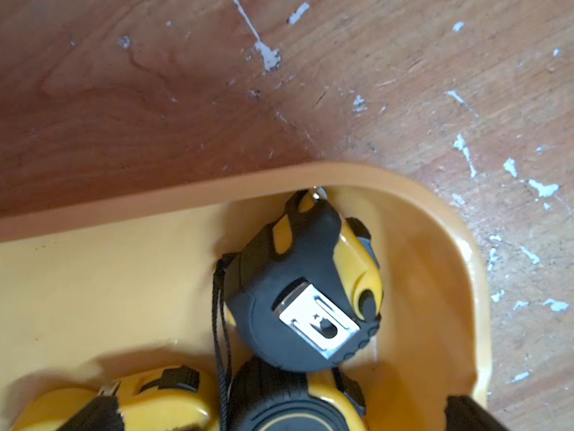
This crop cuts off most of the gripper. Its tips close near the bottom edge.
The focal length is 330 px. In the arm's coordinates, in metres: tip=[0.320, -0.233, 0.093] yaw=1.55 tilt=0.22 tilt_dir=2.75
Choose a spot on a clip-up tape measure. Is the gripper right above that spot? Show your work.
Clip-up tape measure: at (303, 290)
Going straight down, the gripper lands at: (267, 335)
Error right in the image ≈ 0.014 m
Error up in the image ≈ 0.018 m
Image right, in the arm's axes = (cos(yaw), sin(yaw)) = (cos(1.55), sin(1.55)) = (0.021, 1.000)
Image up, in the arm's axes = (-sin(yaw), cos(yaw)) = (-1.000, 0.021)
Move = error right * image right + error up * image up = 0.014 * (0.021, 1.000) + 0.018 * (-1.000, 0.021) = (-0.018, 0.014) m
Goal = tip + move = (0.320, -0.233) + (-0.018, 0.014) = (0.302, -0.219) m
Distance to move = sqrt((-0.018)^2 + 0.014^2) = 0.023 m
Lined up (within 0.02 m)? 0.023 >= 0.02, so no
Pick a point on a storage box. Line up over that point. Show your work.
Storage box: at (54, 295)
Going straight down, the gripper lands at: (267, 335)
Error right in the image ≈ -0.101 m
Error up in the image ≈ 0.001 m
Image right, in the arm's axes = (cos(yaw), sin(yaw)) = (cos(1.55), sin(1.55)) = (0.021, 1.000)
Image up, in the arm's axes = (-sin(yaw), cos(yaw)) = (-1.000, 0.021)
Move = error right * image right + error up * image up = -0.101 * (0.021, 1.000) + 0.001 * (-1.000, 0.021) = (-0.003, -0.101) m
Goal = tip + move = (0.320, -0.233) + (-0.003, -0.101) = (0.317, -0.334) m
Distance to move = sqrt((-0.003)^2 + (-0.101)^2) = 0.101 m
Lined up before the move (within 0.02 m)? 0.101 >= 0.02, so no
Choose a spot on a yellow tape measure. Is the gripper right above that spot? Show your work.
Yellow tape measure: at (156, 414)
Going straight down, the gripper lands at: (267, 335)
Error right in the image ≈ -0.051 m
Error up in the image ≈ -0.046 m
Image right, in the arm's axes = (cos(yaw), sin(yaw)) = (cos(1.55), sin(1.55)) = (0.021, 1.000)
Image up, in the arm's axes = (-sin(yaw), cos(yaw)) = (-1.000, 0.021)
Move = error right * image right + error up * image up = -0.051 * (0.021, 1.000) + (-0.046) * (-1.000, 0.021) = (0.045, -0.052) m
Goal = tip + move = (0.320, -0.233) + (0.045, -0.052) = (0.365, -0.285) m
Distance to move = sqrt(0.045^2 + (-0.052)^2) = 0.069 m
Lined up (within 0.02 m)? 0.069 >= 0.02, so no
